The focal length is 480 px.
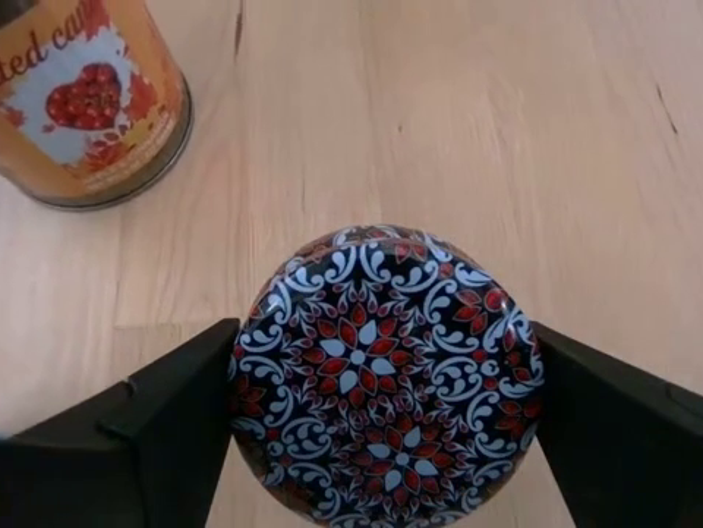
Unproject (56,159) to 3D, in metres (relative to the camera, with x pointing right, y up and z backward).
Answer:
(-0.089, 0.032, -0.140)

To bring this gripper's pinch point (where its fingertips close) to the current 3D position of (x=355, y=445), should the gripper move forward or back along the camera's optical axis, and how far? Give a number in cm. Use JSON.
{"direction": "back", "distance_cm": 2.1}

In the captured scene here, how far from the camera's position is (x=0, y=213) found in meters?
0.172

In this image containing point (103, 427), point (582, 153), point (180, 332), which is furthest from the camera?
point (582, 153)

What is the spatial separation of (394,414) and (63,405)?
120mm

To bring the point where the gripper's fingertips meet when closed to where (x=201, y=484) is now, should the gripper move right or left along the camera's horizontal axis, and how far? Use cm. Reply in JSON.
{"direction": "left", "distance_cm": 3.4}

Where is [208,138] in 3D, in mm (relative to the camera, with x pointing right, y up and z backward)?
(-55, 48, -181)

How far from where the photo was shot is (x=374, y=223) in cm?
17.0

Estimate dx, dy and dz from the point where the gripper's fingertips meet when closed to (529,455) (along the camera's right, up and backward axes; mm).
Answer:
(46, -40, -35)

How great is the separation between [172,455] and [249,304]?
0.092 m

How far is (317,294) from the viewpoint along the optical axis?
0.085 m

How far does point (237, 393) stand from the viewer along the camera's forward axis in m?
0.088

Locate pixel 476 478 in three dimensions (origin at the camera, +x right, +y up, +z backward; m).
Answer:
(0.023, -0.040, -0.090)

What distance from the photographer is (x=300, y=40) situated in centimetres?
19.6

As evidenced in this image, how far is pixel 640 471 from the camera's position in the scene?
68 millimetres

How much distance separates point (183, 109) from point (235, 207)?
0.141 feet

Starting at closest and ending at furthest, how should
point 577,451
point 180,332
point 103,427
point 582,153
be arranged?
point 103,427 → point 577,451 → point 180,332 → point 582,153

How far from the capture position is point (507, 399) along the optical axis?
3.43 inches

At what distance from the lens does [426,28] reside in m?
0.197

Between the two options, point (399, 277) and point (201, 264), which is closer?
point (399, 277)

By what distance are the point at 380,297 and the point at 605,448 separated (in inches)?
1.69

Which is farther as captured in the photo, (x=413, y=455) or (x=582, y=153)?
(x=582, y=153)

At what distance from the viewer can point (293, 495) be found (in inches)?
3.54

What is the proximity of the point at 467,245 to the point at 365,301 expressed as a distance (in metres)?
0.092

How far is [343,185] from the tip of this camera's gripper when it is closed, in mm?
81

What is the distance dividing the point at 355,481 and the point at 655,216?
0.146 metres

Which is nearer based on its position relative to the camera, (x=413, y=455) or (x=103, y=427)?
(x=103, y=427)
